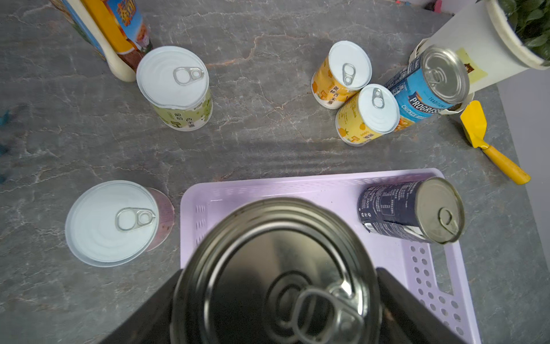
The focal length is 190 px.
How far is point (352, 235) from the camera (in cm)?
8.4
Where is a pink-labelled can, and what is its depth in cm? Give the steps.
Location: (119, 222)
Edges: (99, 184), (136, 256)
Size in the image = √((136 - 99)² + (256 - 184)²) = 81 px
Actual size ≈ 7.4 cm
Distance from the camera = focal length · actual size / size in the image = 190 · 7.4 / 81 = 17.4 cm
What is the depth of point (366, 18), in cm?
40.6
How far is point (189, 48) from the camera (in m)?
0.30
